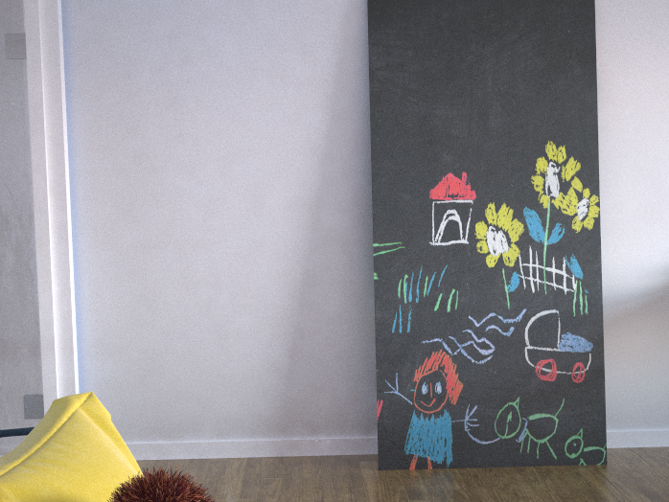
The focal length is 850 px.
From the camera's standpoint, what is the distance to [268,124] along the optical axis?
3633 mm

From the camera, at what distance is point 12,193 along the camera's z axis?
11.5 feet

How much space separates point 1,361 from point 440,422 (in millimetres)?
1861

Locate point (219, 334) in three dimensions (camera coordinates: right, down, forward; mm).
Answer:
(-504, 366, 3686)

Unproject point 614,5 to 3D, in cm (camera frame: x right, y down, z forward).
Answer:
(119, -104, 366)

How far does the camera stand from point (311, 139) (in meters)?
3.65

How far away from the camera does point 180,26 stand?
11.8ft

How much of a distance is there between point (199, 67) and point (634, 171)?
6.32ft

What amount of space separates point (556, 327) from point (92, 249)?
6.56 ft

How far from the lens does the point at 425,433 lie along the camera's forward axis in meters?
3.53

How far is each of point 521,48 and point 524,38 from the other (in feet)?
0.14

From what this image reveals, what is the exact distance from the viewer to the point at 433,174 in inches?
140

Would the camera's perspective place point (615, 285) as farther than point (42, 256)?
Yes

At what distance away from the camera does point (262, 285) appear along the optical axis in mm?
3678

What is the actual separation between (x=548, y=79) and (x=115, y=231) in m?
1.95

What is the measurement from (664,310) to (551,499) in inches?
43.2

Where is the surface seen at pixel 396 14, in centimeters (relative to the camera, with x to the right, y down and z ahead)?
(26, -99, 358)

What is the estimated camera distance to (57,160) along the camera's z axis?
352cm

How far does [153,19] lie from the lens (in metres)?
3.58
